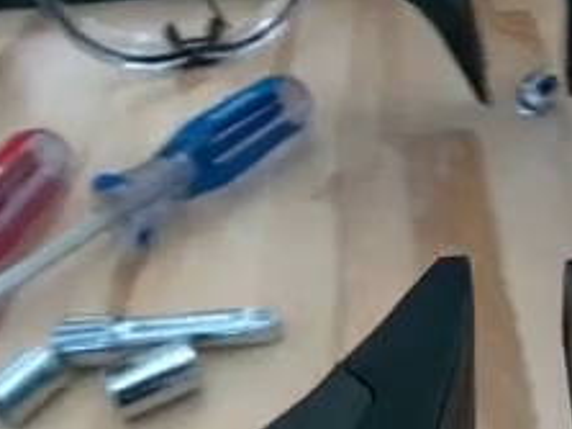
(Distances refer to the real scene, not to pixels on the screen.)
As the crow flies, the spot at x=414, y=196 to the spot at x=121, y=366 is 128 millimetres.
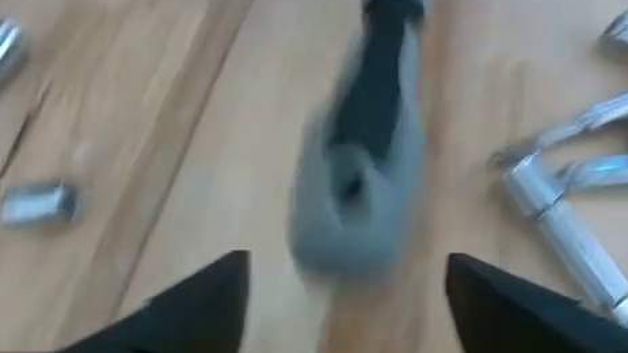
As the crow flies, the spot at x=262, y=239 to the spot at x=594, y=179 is 128 millimetres.
